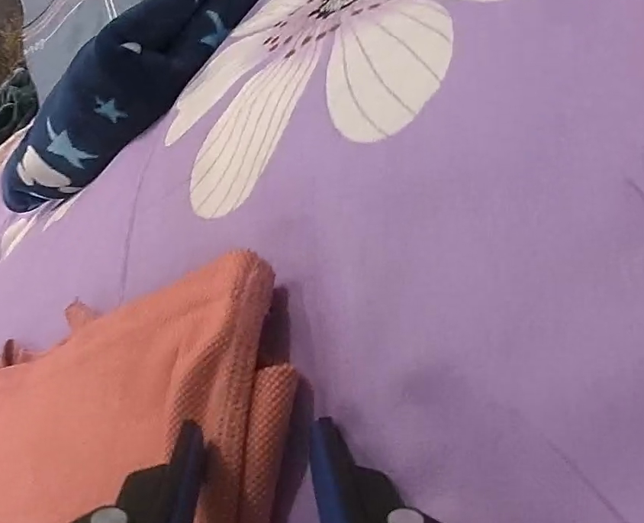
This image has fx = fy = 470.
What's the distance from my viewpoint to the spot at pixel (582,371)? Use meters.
about 0.079 m
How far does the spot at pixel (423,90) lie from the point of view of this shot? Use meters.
about 0.138 m
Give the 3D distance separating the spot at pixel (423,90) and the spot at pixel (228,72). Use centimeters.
about 14.3 cm
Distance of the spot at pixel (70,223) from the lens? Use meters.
about 0.319 m
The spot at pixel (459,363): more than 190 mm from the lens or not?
no
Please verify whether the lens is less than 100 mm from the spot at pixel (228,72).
no
